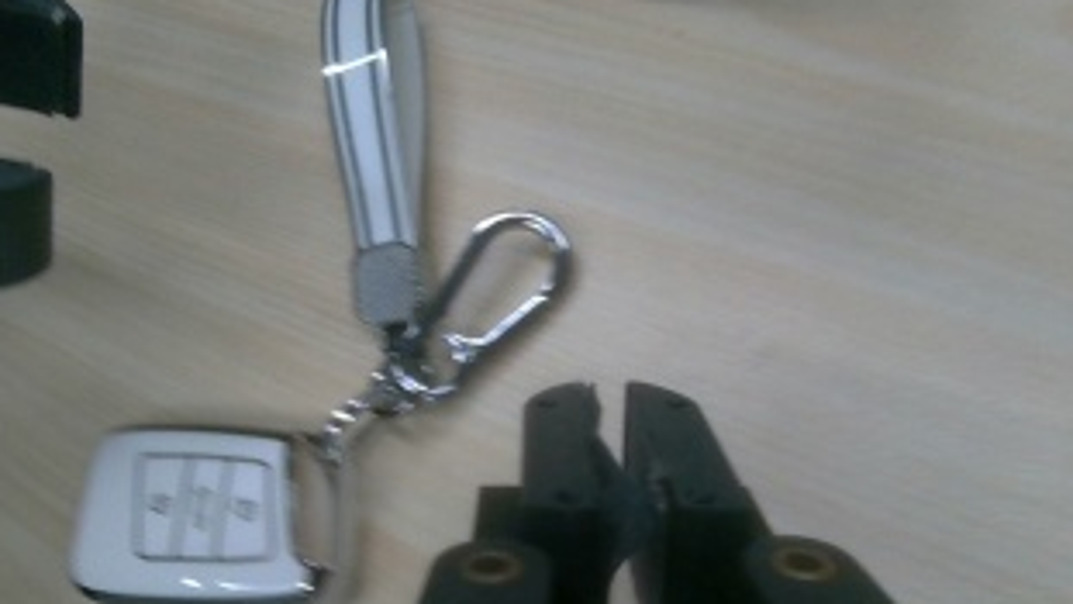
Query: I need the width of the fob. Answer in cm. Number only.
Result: 3.5
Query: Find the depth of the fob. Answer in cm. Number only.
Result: 15.3
